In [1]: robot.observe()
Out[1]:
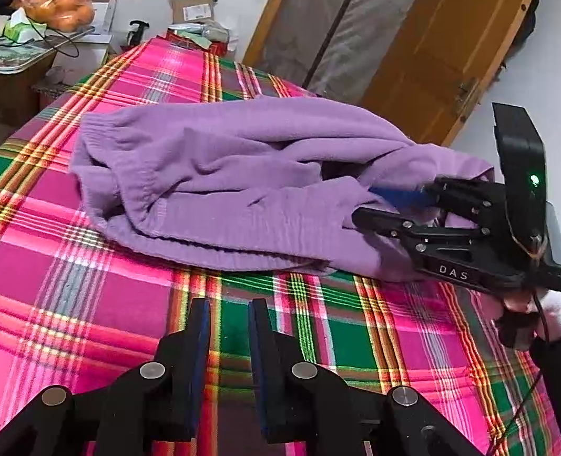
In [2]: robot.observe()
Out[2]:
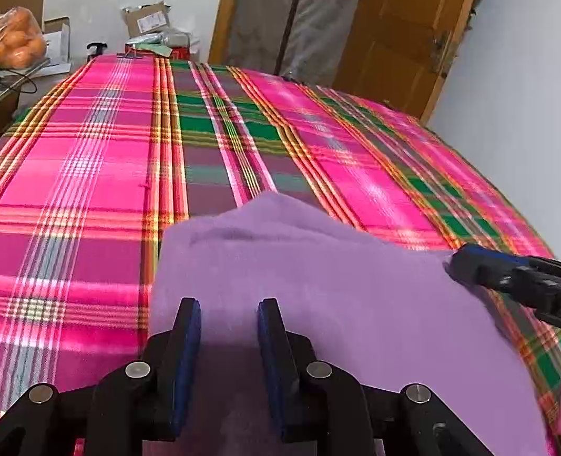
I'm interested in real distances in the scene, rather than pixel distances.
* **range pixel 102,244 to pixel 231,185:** 12cm.
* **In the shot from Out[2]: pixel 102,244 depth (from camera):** 17cm.
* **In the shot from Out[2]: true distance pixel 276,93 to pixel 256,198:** 34cm.
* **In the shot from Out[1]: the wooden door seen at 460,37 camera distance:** 112cm.
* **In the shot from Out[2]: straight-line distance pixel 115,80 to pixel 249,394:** 45cm.
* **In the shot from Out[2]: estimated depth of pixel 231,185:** 26cm.
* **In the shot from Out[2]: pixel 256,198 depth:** 23cm.
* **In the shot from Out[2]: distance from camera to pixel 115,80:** 39cm.
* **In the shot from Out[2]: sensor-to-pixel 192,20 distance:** 137cm.
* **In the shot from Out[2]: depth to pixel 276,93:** 51cm.
